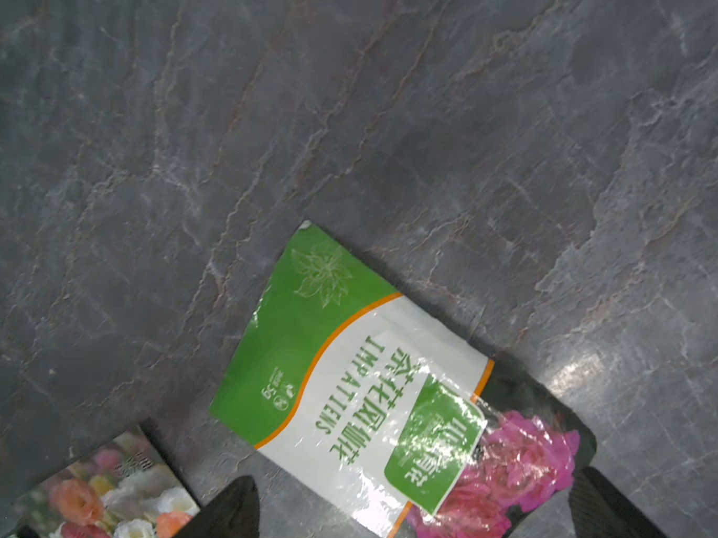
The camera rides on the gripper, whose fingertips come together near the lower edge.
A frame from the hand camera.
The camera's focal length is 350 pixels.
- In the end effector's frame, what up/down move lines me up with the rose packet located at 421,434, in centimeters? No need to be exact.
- Down: 3 centimeters.
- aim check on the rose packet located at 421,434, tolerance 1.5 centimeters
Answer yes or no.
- No.
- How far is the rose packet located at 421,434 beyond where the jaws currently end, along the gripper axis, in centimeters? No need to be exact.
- 5 centimeters.
